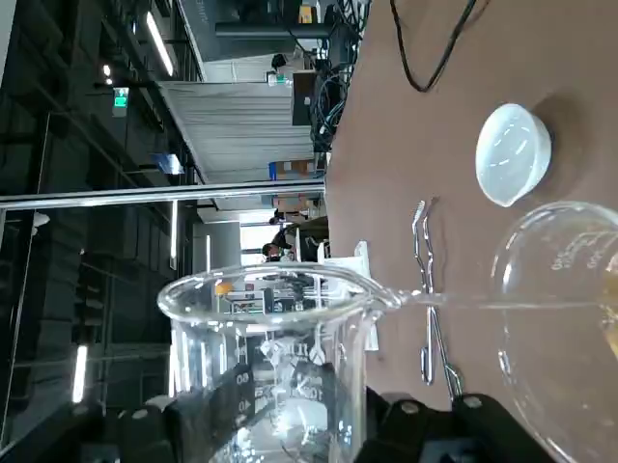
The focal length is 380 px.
### What is the depth value of the point at (308, 299)? Tell me briefly.
About 13.7 cm from the camera.

### How far is the point at (377, 177) beyond the point at (298, 301) as seen from the camera? Tell me briefly.
Close to 52.4 cm.

### Could you estimate how much farther the point at (360, 191) is from the camera than the point at (460, 404)? Tell me briefly.
By about 69.0 cm.

### Estimate how far from the lens the point at (297, 427) is. Tell me briefly.
About 10.0 cm from the camera.

### Estimate how far from the lens the point at (504, 62) is. Tell me briefly.
Looks like 28.6 cm.

### The point at (360, 191) to the point at (298, 301), how far? Tell me briefly.
Around 66.7 cm.

### Based on this photo, what's the distance between the point at (504, 62) and the point at (460, 404)? Tell me briefly.
Looks like 28.2 cm.

### How far would I have to move to get from the point at (377, 177) to the point at (297, 427) in a straight line? Tell me briefly.
Just about 59.4 cm.

